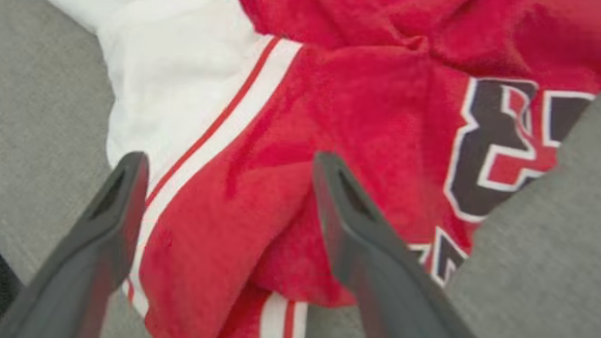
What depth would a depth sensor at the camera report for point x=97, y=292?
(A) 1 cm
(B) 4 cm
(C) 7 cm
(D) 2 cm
C
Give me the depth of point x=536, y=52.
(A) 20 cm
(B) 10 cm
A
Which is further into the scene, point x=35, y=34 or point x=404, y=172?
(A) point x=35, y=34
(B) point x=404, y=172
A
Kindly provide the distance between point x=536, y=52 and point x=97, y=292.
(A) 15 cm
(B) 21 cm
B
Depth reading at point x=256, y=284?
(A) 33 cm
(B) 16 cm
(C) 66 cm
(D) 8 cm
B
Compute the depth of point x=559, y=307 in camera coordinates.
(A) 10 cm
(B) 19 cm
B
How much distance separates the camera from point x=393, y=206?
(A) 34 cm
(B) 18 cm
B
